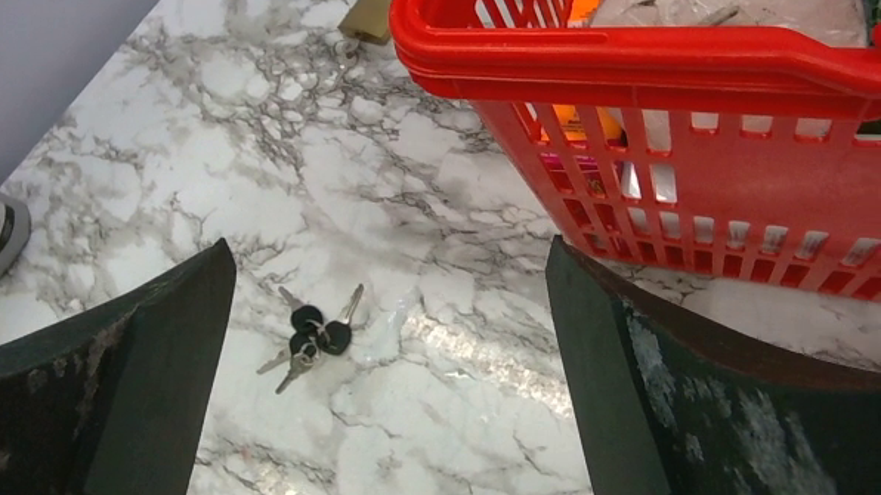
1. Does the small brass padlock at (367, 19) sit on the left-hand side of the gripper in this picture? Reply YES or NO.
YES
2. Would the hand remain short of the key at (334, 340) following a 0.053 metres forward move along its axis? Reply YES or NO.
YES
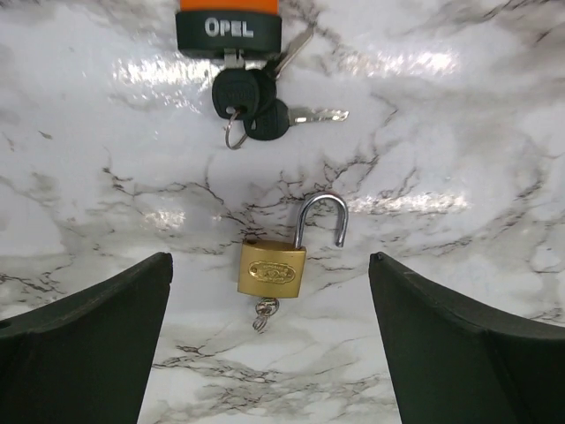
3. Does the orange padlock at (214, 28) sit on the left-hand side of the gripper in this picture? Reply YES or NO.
YES
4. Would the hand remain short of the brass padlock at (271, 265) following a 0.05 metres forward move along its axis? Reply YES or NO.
NO
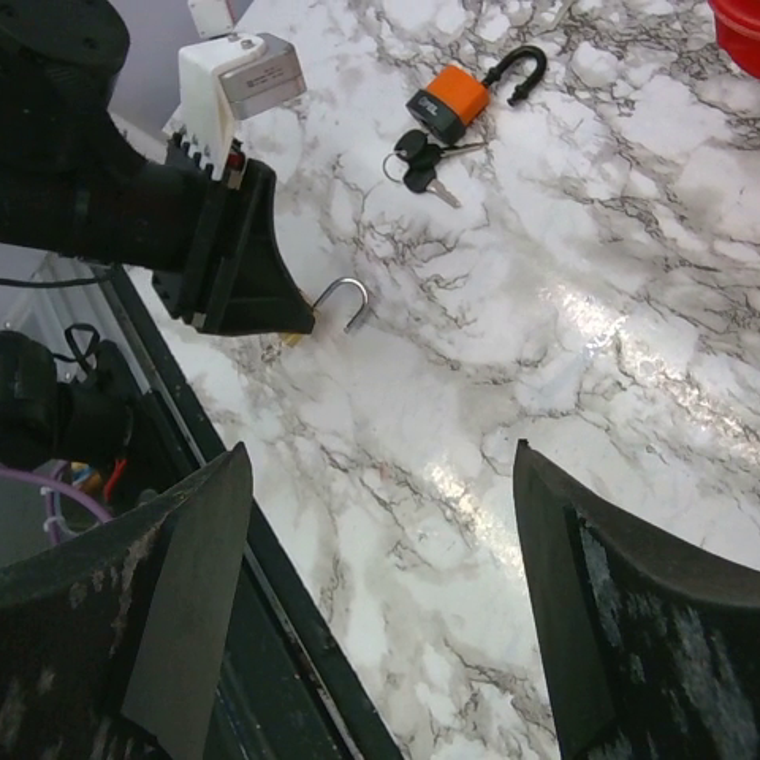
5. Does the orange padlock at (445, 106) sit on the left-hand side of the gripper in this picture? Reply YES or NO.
NO
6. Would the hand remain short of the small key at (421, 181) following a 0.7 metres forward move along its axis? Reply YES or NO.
NO
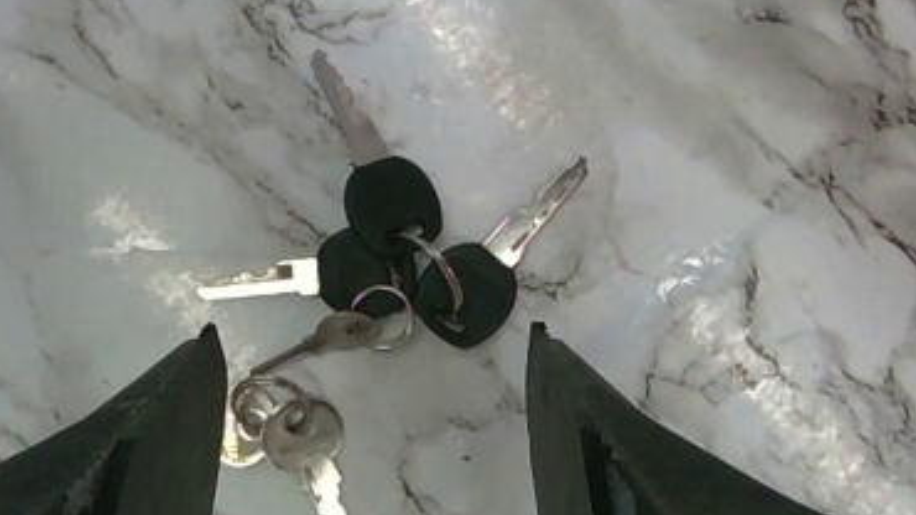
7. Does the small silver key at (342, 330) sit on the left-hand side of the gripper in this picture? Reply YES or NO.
YES
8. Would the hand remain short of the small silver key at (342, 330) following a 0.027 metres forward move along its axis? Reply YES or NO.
YES
